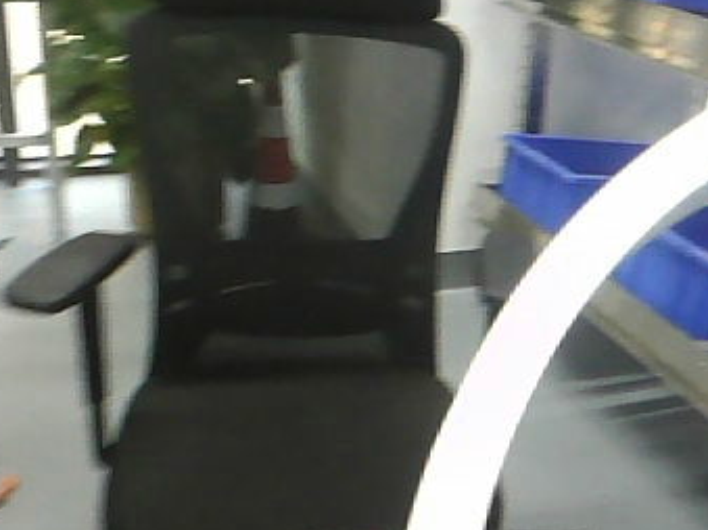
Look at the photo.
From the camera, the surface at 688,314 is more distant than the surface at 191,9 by 0.37 metres.
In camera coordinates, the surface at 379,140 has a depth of 1.54 metres.
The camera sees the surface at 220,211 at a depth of 1.52 metres.
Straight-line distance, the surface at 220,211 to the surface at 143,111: 0.18 metres.
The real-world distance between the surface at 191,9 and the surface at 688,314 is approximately 1.00 metres.
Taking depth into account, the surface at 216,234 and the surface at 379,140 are 0.28 metres apart.
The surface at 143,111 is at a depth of 1.47 metres.
